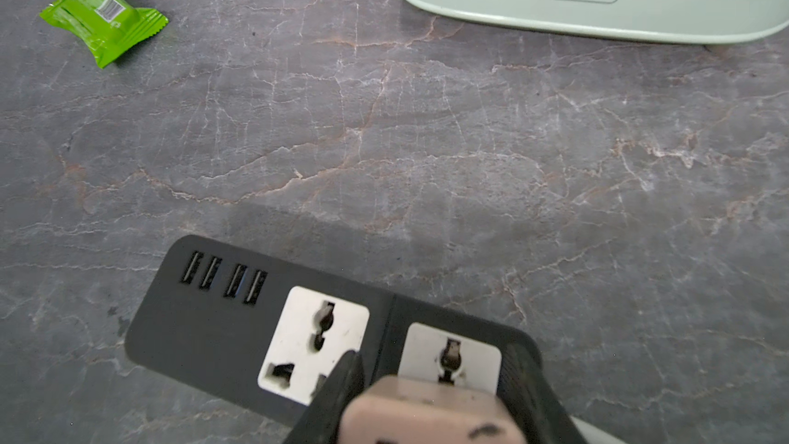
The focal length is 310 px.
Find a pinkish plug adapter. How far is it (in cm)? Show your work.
Position in the image: (421, 423)
Opposite edges: (340, 420), (512, 420)
Apparent size = 512 − 340 = 172 px
Actual size ≈ 3.7 cm
Depth = focal length × actual size / apparent size = 310 × 3.7 / 172 = 6.7 cm
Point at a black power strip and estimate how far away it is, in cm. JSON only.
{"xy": [201, 324], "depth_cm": 12.1}
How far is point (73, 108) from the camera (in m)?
0.211
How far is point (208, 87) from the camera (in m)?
0.205
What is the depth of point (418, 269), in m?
0.150
